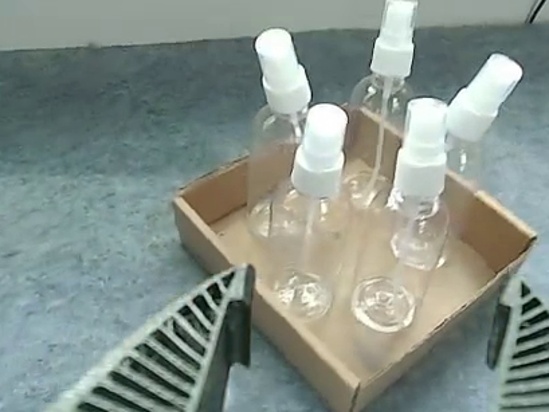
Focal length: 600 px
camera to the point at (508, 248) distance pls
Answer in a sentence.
Measured from the camera, the point at (508, 248) is 363 millimeters away.
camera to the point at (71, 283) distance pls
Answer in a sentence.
Measured from the camera, the point at (71, 283) is 360 millimeters away.
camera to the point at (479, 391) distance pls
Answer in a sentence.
Measured from the camera, the point at (479, 391) is 327 millimeters away.
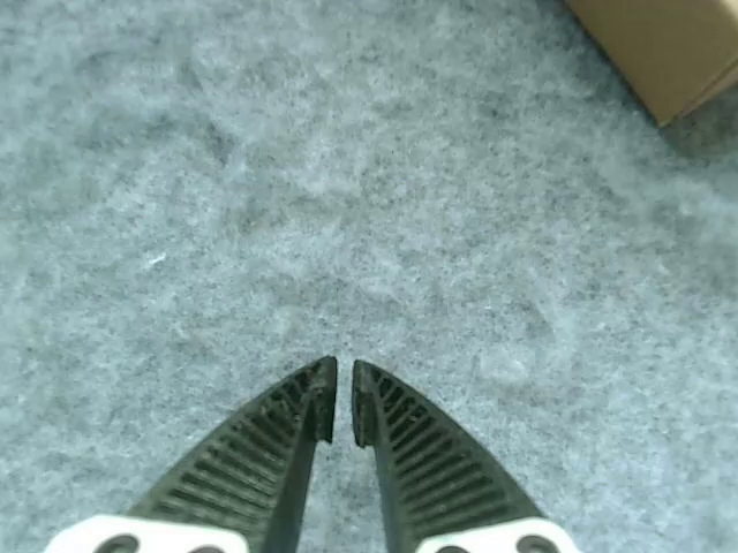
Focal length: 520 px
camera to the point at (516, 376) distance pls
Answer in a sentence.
Measured from the camera, the point at (516, 376) is 138 millimeters away.
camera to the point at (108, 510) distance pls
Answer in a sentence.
Measured from the camera, the point at (108, 510) is 138 millimeters away.
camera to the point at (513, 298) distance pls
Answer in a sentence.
Measured from the camera, the point at (513, 298) is 141 millimeters away.
